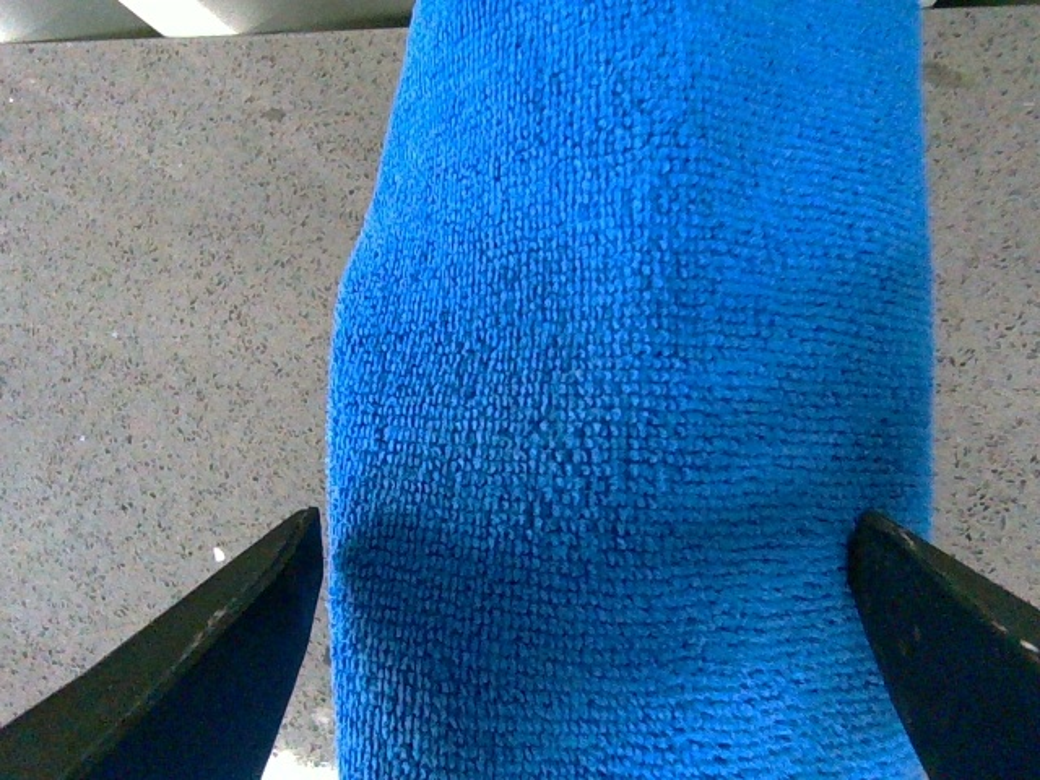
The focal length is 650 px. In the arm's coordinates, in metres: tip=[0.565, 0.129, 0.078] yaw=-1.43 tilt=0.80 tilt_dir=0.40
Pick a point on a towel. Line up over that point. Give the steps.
Towel: at (634, 374)
Going straight down, the gripper lands at: (576, 536)
Offset right in the picture ≈ 0.010 m
Offset up in the picture ≈ 0.021 m
Picture right, in the arm's axes = (cos(yaw), sin(yaw)) = (cos(-1.43), sin(-1.43)) = (0.140, -0.990)
Picture up, in the arm's axes = (-sin(yaw), cos(yaw)) = (0.990, 0.140)
Move = offset right * picture right + offset up * picture up = 0.010 * (0.140, -0.990) + 0.021 * (0.990, 0.140) = (0.022, -0.007) m
New position = tip + move = (0.565, 0.129) + (0.022, -0.007) = (0.587, 0.122) m
Distance to move = sqrt(0.022^2 + (-0.007)^2) = 0.023 m
Lined up before moving (within 0.02 m)? 0.023 >= 0.02, so no
